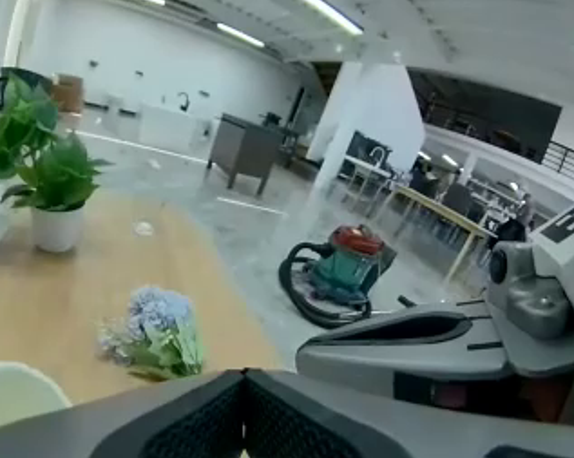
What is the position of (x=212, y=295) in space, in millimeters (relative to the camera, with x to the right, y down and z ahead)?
(-147, 136, 528)

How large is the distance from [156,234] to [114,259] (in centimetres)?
16.5

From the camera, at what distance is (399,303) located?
2.07 meters

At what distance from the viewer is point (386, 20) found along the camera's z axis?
340.4 centimetres

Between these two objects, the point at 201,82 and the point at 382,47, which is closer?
the point at 382,47

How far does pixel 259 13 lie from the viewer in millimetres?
4495

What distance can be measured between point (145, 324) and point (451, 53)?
5009 millimetres

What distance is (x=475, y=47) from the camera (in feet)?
10.09

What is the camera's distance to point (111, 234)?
21.97 inches

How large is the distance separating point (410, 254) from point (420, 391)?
377.5cm

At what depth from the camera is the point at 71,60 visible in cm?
401.6

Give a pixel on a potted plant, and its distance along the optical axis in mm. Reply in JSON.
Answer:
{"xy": [38, 174], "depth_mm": 346}

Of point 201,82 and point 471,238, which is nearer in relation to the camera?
point 471,238

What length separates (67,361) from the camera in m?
0.27

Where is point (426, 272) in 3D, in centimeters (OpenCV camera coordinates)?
(164.3, 50.0, 310.8)

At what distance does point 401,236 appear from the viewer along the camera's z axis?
13.678 feet

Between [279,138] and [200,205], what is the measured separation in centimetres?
132.4

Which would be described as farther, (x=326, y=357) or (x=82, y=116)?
(x=82, y=116)
